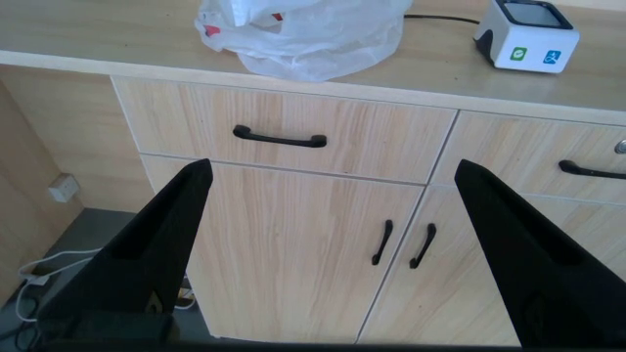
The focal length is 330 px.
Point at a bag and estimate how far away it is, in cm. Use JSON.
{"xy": [314, 40], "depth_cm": 36.5}
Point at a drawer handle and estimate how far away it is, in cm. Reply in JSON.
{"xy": [242, 131], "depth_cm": 44.8}
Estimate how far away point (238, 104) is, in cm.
43.0
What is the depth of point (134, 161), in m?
1.179
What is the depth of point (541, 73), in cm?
46.2
